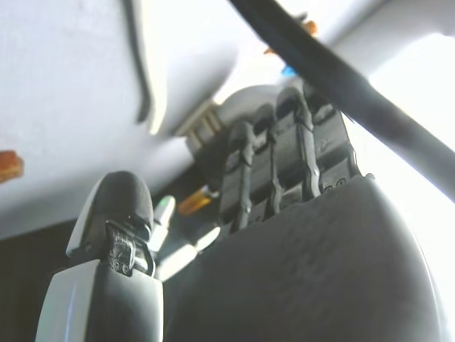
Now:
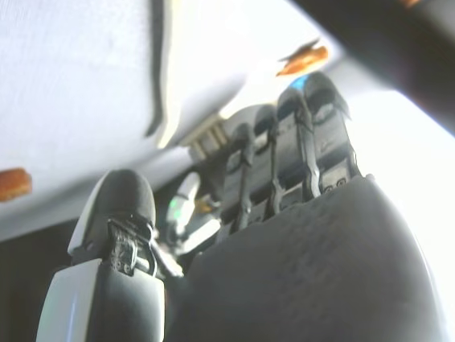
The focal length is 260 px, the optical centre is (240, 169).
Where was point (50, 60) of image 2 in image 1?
[21, 22]
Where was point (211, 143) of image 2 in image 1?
[206, 131]
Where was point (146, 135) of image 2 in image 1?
[137, 122]
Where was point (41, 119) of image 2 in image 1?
[23, 93]
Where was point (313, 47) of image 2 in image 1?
[302, 22]
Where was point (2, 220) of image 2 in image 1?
[3, 213]
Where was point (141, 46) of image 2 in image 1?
[114, 10]
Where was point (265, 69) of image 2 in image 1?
[254, 47]
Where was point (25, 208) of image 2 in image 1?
[25, 201]
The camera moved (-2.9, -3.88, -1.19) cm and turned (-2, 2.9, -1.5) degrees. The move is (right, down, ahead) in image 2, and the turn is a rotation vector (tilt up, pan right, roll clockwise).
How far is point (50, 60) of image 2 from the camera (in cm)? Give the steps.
Match in image 1: (21, 22)
Lens distortion: too large to triangulate
Estimated depth: about 18.3 cm
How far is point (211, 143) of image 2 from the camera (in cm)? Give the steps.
Match in image 1: (206, 131)
Lens distortion: small
With the camera's turn undone = (206, 131) rotated by (2, -2.9, 1.5) degrees = (193, 120)
Shift in y = 120 - 143 = -23 px
Pixels from centre = 120 - 169 = -49 px
Depth = (focal length * move down - pixels from centre * move ahead) / shift = (260 * (-3.88) - (-49) * (-1.19)) / (-23) = (-1008.8 - 58.31) / (-23) = -1067.11 / (-23) = 46.4 cm
